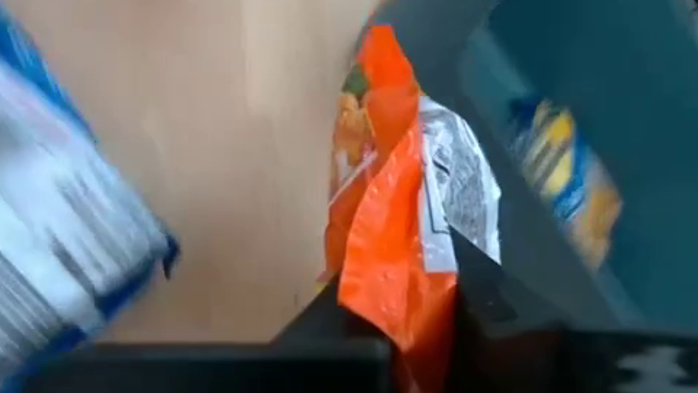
Query: Give the depth of the orange packet at column 394, row 221 relative to the camera.
(A) 8.1 cm
(B) 16.5 cm
Result: A
Query: Let me know the depth of the spot at column 418, row 15.
(A) 12.0 cm
(B) 21.4 cm
Result: B
Query: Which one is farther, camera-wise: the spot at column 114, row 10 or the teal bin at column 583, row 101?
(A) the spot at column 114, row 10
(B) the teal bin at column 583, row 101
Result: B
Query: does the spot at column 281, row 41 sit further than 10 cm away from the lens
(A) No
(B) Yes
Result: B
